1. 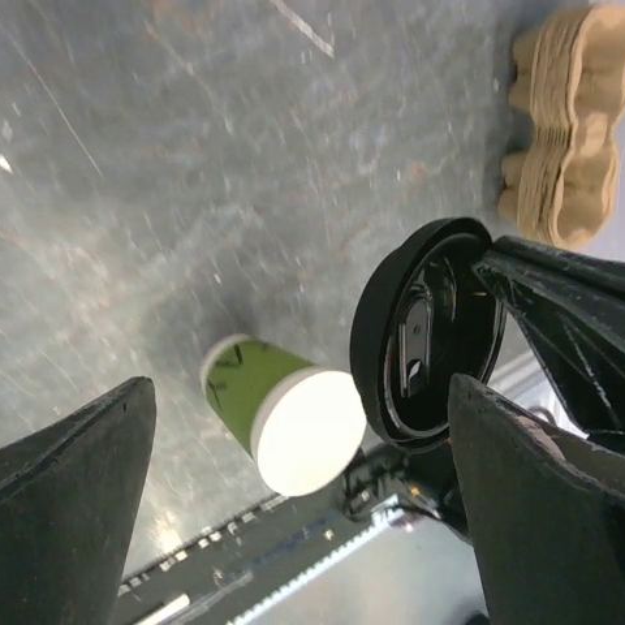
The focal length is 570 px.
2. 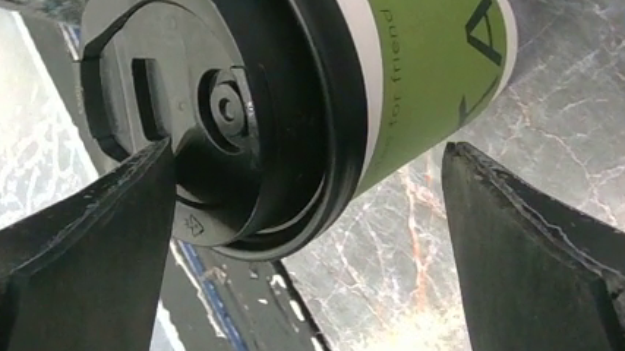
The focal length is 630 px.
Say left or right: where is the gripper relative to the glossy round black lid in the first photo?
Left
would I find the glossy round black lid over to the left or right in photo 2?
Left
